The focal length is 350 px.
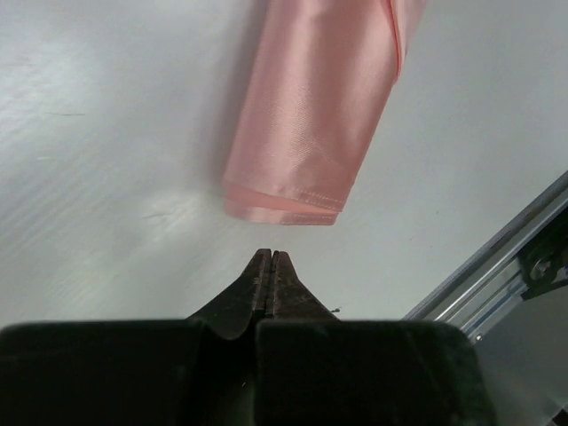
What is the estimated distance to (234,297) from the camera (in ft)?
0.30

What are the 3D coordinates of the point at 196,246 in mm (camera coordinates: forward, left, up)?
(194, 50, -16)

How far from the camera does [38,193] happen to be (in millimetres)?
152

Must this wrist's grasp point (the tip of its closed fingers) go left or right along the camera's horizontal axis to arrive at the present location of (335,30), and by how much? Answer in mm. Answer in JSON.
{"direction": "right", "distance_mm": 27}

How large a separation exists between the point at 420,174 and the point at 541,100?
0.12m

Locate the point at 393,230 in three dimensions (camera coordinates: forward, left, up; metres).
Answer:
(0.255, -0.079, -0.009)

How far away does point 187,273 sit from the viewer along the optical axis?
199 millimetres

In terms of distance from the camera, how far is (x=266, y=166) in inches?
6.21

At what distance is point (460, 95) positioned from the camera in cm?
22.8

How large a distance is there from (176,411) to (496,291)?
0.40m

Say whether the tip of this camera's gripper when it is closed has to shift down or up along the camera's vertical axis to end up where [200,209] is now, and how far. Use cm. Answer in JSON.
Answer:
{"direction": "up", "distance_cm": 2.1}

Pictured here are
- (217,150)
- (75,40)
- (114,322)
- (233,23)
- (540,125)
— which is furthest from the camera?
(540,125)

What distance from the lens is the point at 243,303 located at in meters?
0.09

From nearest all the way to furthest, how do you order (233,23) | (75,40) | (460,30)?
(75,40), (233,23), (460,30)

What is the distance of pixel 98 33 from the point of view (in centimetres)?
13.7

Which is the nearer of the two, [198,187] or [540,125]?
[198,187]

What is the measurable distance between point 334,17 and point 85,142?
12.0 centimetres

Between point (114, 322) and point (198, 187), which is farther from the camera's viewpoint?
point (198, 187)

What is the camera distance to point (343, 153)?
17.5 centimetres

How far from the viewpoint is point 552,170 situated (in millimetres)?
310

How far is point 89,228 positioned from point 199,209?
5.3 cm

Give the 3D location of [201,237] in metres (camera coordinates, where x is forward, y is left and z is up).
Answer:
(0.193, 0.047, -0.011)

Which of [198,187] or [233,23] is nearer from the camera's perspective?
[233,23]

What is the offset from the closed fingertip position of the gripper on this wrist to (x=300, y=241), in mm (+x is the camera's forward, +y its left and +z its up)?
(74, -15, 1)

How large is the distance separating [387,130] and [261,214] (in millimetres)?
103

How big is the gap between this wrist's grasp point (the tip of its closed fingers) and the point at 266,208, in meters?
0.03

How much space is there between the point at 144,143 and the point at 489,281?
0.34m
